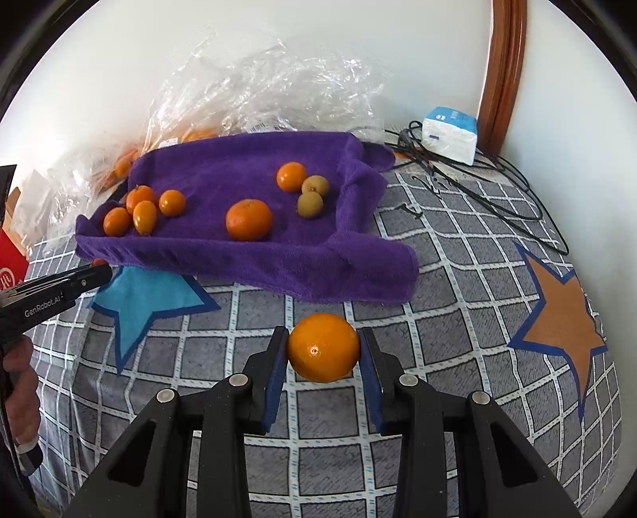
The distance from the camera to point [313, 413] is 133 mm.
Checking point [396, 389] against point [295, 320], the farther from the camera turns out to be point [295, 320].
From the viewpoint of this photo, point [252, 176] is 276 mm away.
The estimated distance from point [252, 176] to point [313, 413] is 261 mm.
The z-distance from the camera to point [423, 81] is 343 mm.
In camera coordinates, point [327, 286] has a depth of 171 mm.
